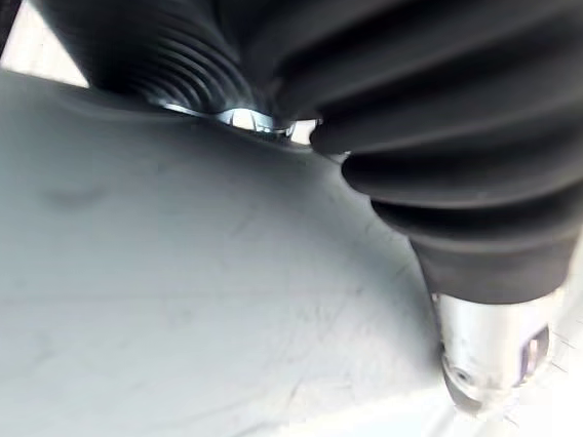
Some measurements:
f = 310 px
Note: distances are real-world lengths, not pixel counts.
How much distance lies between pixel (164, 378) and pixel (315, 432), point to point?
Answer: 42 millimetres
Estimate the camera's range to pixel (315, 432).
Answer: 80 millimetres
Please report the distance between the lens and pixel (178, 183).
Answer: 66 millimetres
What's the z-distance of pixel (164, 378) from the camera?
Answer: 71 millimetres
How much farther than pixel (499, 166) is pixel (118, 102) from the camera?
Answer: 25 millimetres
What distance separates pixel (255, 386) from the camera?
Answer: 76 millimetres
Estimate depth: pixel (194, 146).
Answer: 69 millimetres
